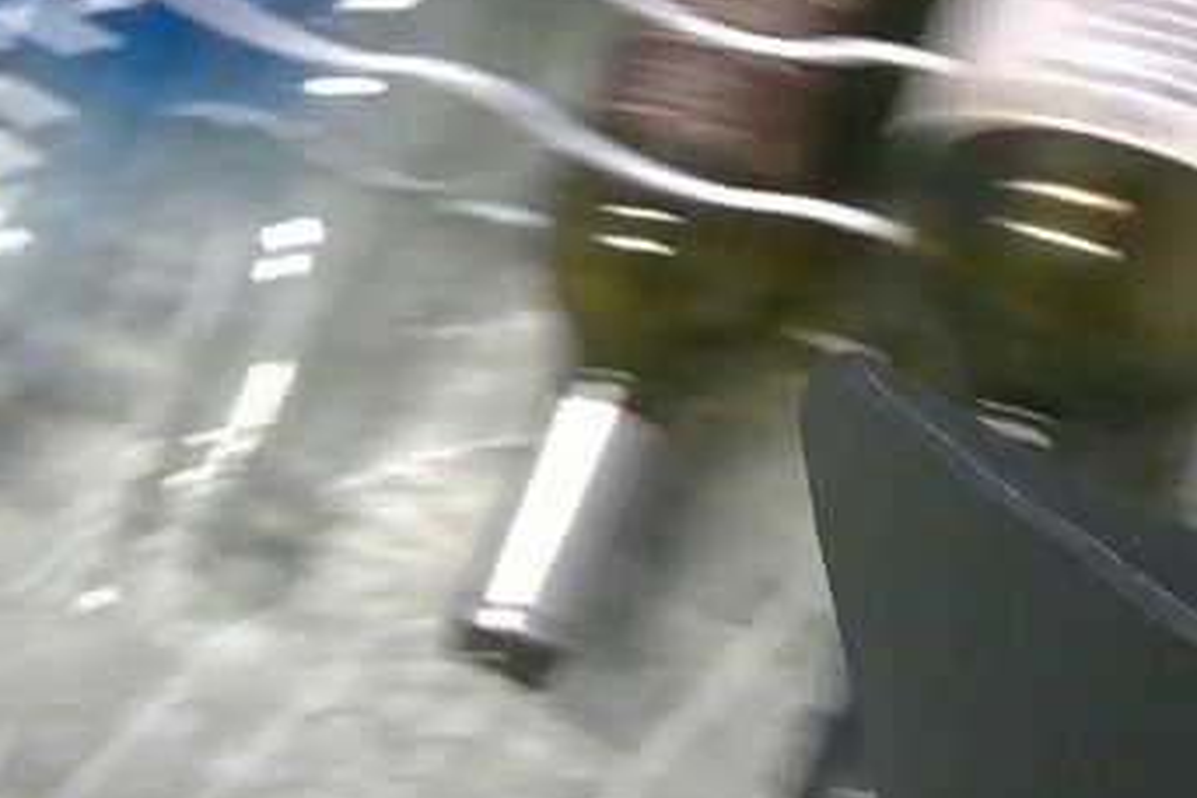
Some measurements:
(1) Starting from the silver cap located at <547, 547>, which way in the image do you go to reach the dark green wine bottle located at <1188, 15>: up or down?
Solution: Up
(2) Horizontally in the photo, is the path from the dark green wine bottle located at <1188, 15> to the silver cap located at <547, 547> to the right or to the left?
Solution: Left
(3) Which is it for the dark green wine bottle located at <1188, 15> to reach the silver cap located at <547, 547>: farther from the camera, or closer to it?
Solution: Farther
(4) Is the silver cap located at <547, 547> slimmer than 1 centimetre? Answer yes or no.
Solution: No
